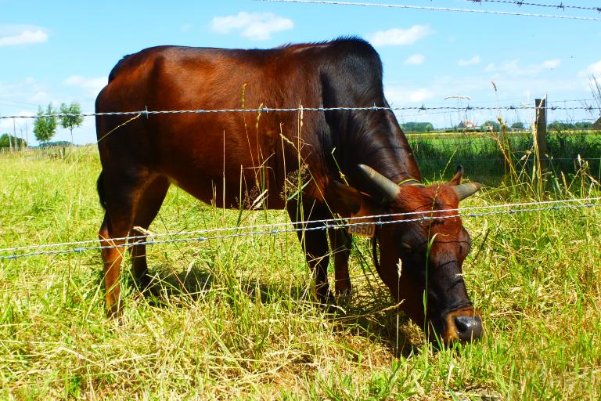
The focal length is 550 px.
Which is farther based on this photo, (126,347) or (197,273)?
(197,273)

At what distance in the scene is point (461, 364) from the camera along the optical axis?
2.86 metres

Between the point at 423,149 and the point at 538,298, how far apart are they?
26.3ft

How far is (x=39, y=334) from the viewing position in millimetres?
3143

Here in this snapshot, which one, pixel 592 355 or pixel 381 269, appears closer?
pixel 592 355

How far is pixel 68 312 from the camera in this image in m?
3.46

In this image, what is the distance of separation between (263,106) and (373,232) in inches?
54.5

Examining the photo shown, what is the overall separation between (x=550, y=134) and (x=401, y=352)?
24.4 feet

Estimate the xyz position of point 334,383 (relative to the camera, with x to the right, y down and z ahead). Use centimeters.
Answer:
(17, 90, 269)

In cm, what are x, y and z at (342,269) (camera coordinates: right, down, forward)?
(32, 52, 413)

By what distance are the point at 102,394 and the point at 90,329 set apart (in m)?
0.50

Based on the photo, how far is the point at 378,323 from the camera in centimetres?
351

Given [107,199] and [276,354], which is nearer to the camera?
[276,354]

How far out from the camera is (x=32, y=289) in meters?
3.81

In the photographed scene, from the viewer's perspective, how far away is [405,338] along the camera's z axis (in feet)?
11.4

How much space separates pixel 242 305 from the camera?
10.1ft

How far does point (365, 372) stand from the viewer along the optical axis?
2.96 metres

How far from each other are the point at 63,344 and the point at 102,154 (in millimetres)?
2001

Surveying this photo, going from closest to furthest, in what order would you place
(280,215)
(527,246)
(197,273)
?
(527,246)
(197,273)
(280,215)

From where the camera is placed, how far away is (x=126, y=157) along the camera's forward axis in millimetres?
4383

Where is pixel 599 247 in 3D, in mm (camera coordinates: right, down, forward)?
(2236, 354, 4098)

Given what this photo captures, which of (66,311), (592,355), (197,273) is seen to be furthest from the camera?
(197,273)

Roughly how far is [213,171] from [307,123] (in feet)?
2.89
